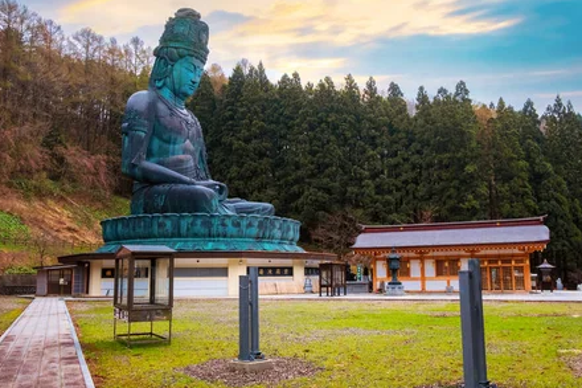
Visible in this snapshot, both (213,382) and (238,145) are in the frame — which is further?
(238,145)

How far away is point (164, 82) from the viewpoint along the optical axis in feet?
88.9

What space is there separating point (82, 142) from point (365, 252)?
1305 inches

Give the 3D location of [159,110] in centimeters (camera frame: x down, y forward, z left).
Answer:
(-392, 2635, 617)

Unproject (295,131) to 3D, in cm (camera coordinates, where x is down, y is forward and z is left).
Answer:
(-503, 4490, -39)

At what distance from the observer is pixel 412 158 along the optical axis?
140 ft

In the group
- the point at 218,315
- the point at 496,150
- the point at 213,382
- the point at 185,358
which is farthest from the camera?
the point at 496,150

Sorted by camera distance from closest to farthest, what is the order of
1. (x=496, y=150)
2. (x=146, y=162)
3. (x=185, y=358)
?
(x=185, y=358) → (x=146, y=162) → (x=496, y=150)

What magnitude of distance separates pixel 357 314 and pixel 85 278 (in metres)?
16.2

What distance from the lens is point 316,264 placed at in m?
29.9

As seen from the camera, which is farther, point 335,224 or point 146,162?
point 335,224

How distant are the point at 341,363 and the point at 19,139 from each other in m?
39.8

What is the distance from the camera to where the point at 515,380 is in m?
6.03

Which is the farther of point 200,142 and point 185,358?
point 200,142

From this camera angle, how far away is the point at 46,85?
46.8m

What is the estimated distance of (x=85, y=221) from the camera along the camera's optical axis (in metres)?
42.3

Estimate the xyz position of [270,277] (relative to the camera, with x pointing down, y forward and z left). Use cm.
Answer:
(390, 2627, 95)

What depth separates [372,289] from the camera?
1165 inches

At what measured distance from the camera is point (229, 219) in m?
24.8

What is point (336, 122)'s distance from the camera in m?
44.0

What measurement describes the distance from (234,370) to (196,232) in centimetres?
1789

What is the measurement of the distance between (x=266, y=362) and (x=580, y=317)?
8725mm

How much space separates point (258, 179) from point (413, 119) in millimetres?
13331
